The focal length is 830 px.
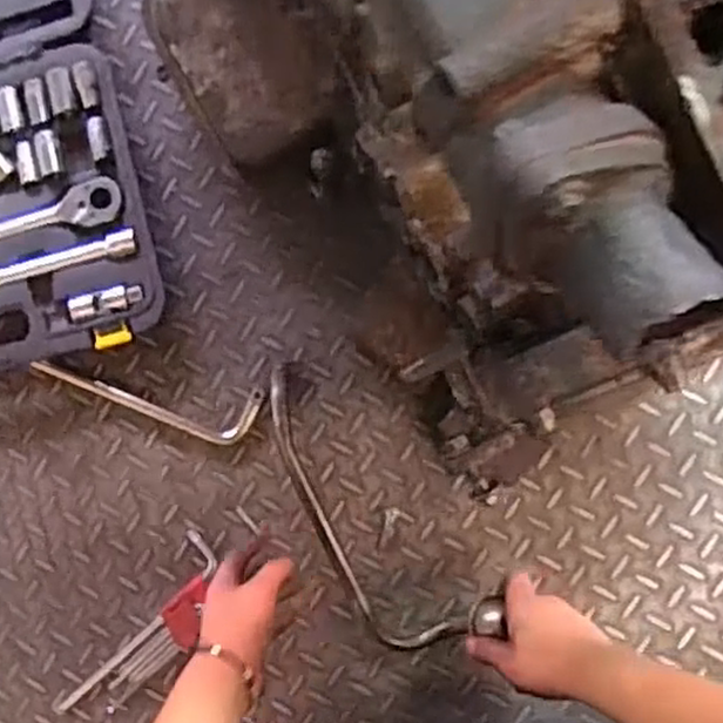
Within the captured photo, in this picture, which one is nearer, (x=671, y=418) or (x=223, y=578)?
(x=223, y=578)

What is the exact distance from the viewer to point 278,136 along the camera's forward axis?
0.785m

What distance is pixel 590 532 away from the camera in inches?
31.55

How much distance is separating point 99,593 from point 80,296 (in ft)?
0.948

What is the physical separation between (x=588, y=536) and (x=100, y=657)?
48.2 cm

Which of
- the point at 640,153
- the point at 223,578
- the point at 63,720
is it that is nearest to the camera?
the point at 640,153

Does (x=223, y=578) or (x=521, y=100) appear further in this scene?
(x=223, y=578)

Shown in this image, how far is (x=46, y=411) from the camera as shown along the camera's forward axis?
802 millimetres

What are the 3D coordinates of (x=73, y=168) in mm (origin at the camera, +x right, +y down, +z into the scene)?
(-275, -179, 797)

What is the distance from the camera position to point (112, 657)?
76.2 cm

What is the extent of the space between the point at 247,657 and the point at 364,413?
1.008 ft

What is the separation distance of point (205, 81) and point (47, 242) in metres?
0.203

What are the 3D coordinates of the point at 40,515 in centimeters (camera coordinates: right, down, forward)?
(-32.2, 15.4, 78.6)

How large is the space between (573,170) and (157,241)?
600 millimetres

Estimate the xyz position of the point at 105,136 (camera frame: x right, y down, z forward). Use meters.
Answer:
(-0.243, -0.205, 0.799)

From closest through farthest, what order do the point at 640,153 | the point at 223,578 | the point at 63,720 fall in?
the point at 640,153
the point at 223,578
the point at 63,720

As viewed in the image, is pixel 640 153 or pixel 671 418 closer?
pixel 640 153

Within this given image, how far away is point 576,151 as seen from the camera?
29.9cm

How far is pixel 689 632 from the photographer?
0.790m

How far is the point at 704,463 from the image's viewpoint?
813 mm

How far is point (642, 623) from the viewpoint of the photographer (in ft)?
2.590

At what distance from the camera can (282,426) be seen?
29.58 inches

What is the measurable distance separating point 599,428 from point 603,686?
0.986 feet
